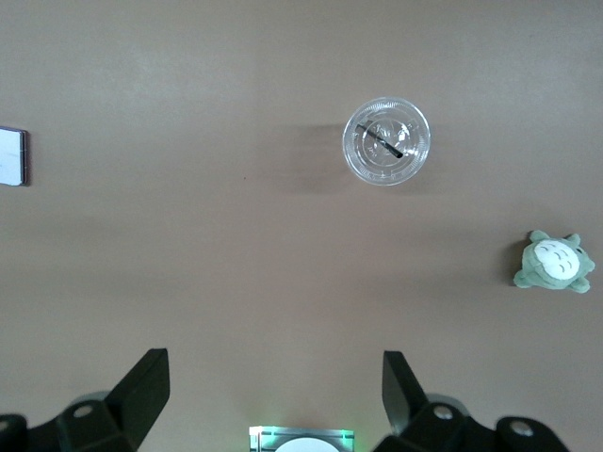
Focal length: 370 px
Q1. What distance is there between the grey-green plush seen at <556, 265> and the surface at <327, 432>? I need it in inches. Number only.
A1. 19.3

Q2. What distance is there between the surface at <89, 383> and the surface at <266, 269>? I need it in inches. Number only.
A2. 15.9

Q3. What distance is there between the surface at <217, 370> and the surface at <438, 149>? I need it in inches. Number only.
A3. 20.8

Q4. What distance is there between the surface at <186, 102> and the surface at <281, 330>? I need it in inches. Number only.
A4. 15.7

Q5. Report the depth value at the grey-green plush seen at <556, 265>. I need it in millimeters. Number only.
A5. 516

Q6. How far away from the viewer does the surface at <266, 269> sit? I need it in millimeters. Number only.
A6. 601

